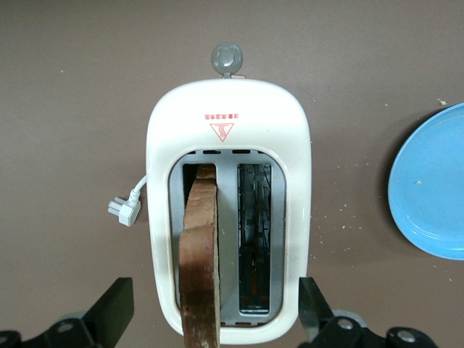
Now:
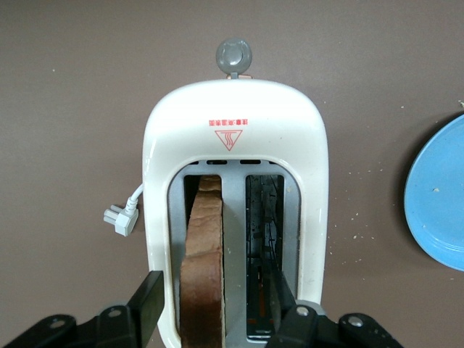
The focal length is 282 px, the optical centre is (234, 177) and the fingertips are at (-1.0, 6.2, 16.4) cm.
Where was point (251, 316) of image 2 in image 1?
[243, 294]
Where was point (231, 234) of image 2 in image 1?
[225, 216]
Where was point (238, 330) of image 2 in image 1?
[232, 304]
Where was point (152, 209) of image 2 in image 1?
[154, 195]
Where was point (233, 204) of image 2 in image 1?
[226, 189]
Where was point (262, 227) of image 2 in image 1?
[255, 216]
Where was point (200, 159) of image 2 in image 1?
[197, 149]
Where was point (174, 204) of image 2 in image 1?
[174, 189]
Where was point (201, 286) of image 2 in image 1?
[196, 252]
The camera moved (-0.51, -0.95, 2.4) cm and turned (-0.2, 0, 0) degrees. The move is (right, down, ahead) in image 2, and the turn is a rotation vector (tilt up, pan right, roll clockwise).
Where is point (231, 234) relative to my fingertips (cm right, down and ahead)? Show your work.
Same point in image 1: (225, 216)
Lens distortion: small
With the camera's turn undone = (225, 216) rotated by (0.2, 0, 0) degrees = (225, 215)
Disparity in y = 215 - 234 = -19 px
Pixels from centre = 215 - 177 = 38 px
Depth = (focal length * move down - pixels from centre * move ahead) / disparity = (282 * (-0.95) - 38 * 2.4) / (-19) = (-267.9 - 91.2) / (-19) = -359.1 / (-19) = 18.9 cm
Right of the camera = (x - centre x) * depth / focal length = (231 - 234) * 18.9 / 282 = -0.2 cm
Down from the camera = (y - centre y) * depth / focal length = (234 - 177) * 18.9 / 282 = 3.8 cm
From the fingertips = (right, down, depth) - fingertips = (-0.2, 3.8, 18.9) - (-1.0, 6.2, 16.4) = (0.8, -2.4, 2.5) cm
Would closing now pinch that exact spot? no
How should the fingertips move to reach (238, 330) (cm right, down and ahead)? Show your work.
Same point in image 1: (232, 304)
Lens distortion: small
With the camera's turn undone = (232, 304) rotated by (0.2, 0, 0) degrees = (232, 303)
Disparity in y = 303 - 330 = -27 px
Pixels from centre = 303 - 177 = 126 px
Depth = (focal length * move down - pixels from centre * move ahead) / disparity = (282 * (-0.95) - 126 * 2.4) / (-27) = (-267.9 - 302.4) / (-27) = -570.3 / (-27) = 21.1 cm
Right of the camera: about 0.3 cm
Down from the camera: about 11.6 cm
From the fingertips = (right, down, depth) - fingertips = (0.3, 11.6, 21.1) - (-1.0, 6.2, 16.4) = (1.3, 5.4, 4.7) cm
Would closing now pinch that exact spot? no
